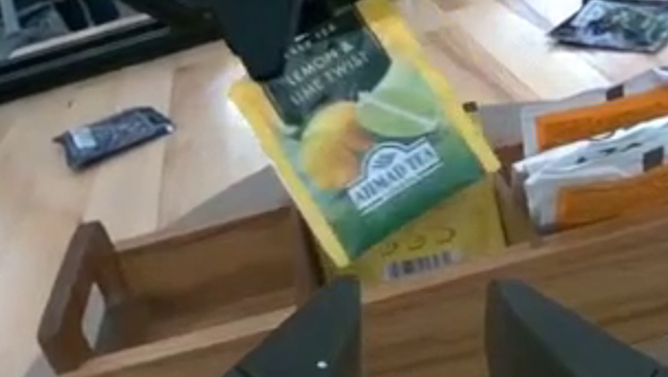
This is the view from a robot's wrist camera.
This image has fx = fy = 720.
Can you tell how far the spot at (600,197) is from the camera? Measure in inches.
8.5
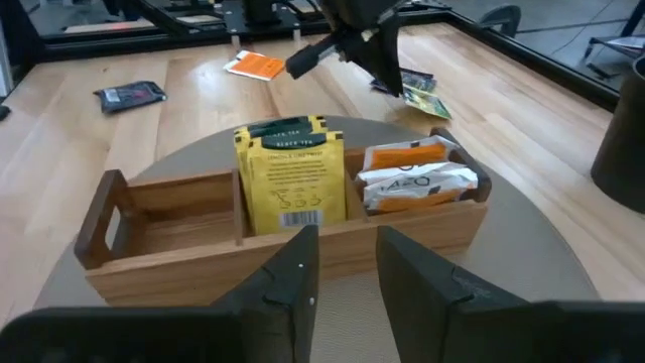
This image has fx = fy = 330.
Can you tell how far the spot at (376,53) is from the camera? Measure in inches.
13.3
